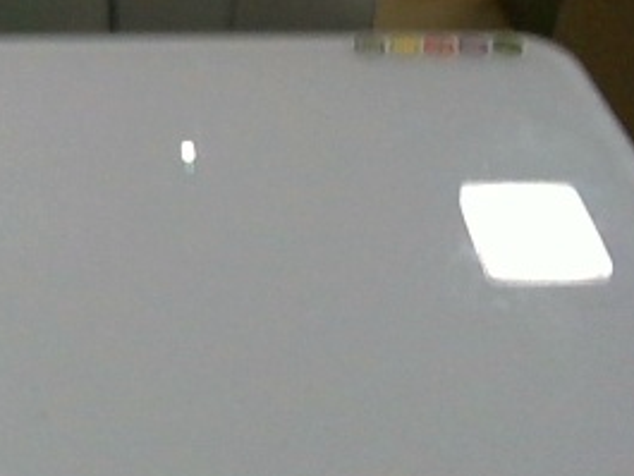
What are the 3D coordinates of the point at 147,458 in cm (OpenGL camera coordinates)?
(-8.4, -10.7, -46.6)

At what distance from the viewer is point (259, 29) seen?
2.877 feet

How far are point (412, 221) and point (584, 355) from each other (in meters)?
0.13

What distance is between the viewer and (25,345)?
50.9 centimetres

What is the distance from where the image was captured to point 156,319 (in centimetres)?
53.5

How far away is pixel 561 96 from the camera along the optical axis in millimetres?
745

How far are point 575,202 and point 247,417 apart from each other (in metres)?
0.28

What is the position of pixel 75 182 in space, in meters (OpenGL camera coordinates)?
(-0.159, 0.036, -0.613)

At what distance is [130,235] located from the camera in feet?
1.91

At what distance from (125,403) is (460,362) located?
183 mm

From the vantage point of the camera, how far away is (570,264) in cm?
60.6

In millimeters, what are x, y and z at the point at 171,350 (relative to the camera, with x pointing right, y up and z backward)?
(-80, -61, -520)

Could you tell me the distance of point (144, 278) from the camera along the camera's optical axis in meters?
0.56

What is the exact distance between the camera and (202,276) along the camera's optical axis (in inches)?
22.18

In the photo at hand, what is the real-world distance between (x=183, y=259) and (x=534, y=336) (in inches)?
8.15

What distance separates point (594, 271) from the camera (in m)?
0.60

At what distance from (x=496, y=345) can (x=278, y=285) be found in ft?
0.42
